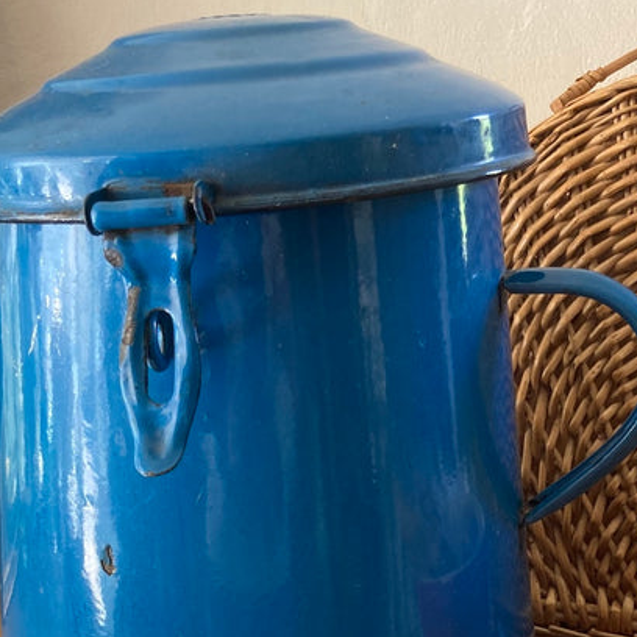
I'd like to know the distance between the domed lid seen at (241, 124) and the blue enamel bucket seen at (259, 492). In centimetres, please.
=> 11.7 centimetres
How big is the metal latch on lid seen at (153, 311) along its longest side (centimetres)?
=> 8.8 centimetres
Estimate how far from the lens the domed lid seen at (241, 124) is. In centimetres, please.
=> 64.1 centimetres
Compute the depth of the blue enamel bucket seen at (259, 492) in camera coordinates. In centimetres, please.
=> 67.0 centimetres
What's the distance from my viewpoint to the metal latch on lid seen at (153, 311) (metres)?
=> 0.657 metres
